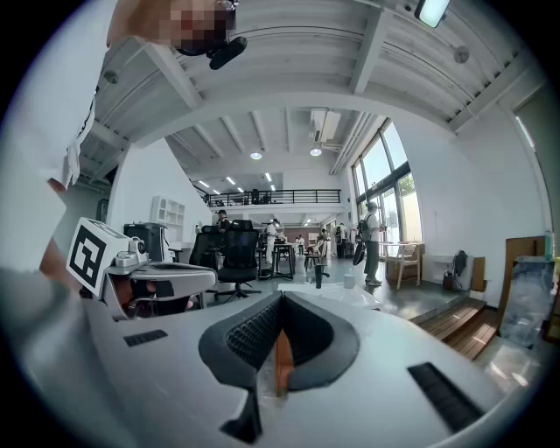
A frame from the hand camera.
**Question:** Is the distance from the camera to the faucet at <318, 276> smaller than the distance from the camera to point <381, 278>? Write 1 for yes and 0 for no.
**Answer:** 1

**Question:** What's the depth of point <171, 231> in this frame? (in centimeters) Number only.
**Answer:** 347.1

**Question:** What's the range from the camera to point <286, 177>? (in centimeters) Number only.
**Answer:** 809.6

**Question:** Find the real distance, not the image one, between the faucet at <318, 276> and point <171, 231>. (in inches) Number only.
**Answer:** 177.8

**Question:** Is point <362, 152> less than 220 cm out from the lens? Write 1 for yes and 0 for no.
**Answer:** 0

